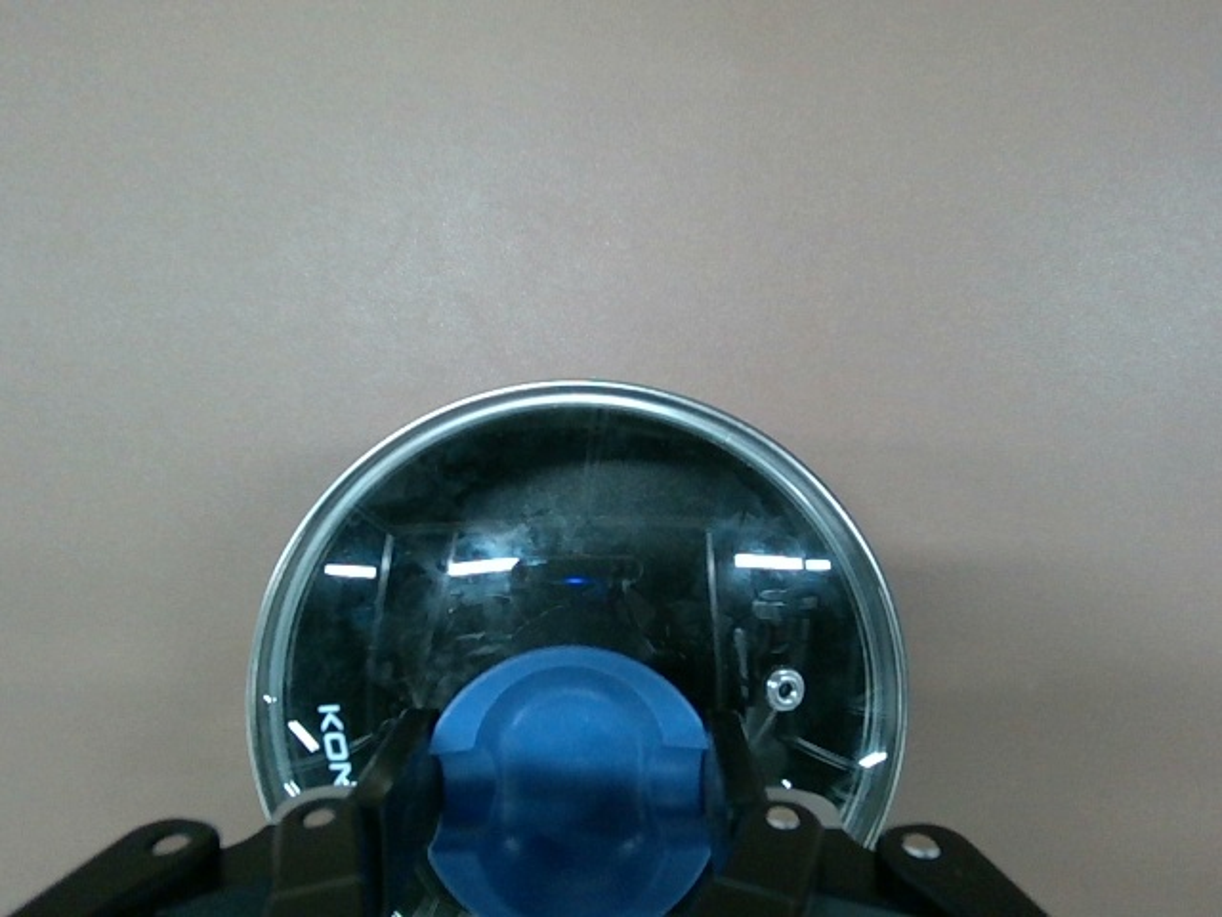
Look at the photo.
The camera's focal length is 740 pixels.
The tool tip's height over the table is 116 millimetres.
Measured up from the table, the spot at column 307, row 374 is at 0 millimetres.
